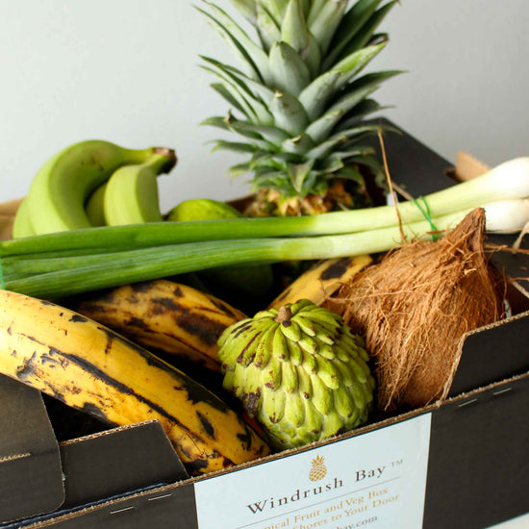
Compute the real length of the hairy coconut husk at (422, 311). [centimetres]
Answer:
15.2
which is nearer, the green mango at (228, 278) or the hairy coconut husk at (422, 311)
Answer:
hairy coconut husk
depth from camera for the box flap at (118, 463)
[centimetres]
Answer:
56.9
